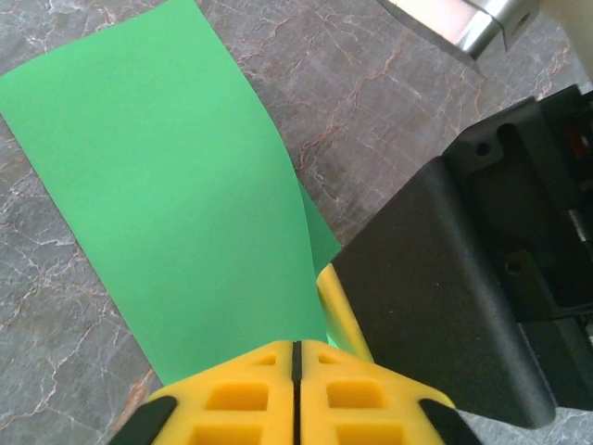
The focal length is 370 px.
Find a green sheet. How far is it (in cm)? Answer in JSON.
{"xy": [153, 146], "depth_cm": 16.2}
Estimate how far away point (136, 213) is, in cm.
15.4
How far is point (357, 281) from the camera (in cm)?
9.2
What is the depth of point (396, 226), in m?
0.08
